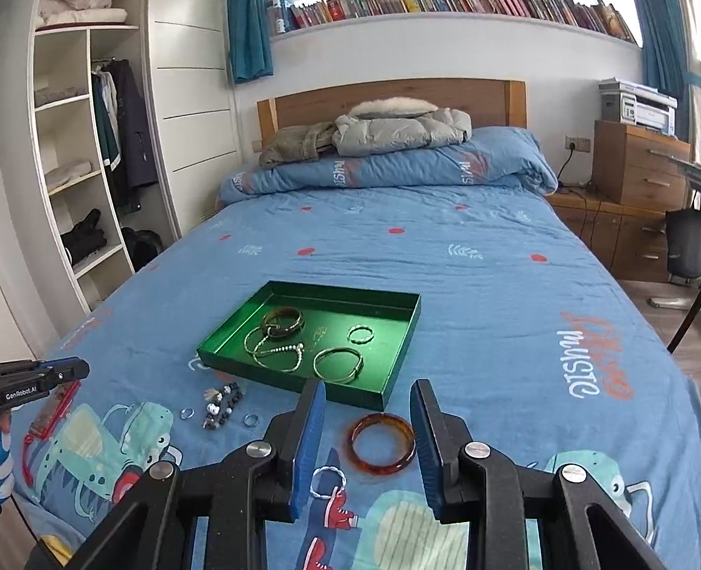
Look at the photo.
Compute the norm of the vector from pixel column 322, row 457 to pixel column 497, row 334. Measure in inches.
about 12.2 in
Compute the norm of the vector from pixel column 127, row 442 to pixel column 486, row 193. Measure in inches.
about 51.8 in
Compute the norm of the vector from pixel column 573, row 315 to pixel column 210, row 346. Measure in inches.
about 24.0 in
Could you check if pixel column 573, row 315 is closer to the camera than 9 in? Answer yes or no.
no
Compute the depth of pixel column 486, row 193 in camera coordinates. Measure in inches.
about 46.0 in
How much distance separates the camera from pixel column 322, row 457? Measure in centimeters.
about 31.8 cm
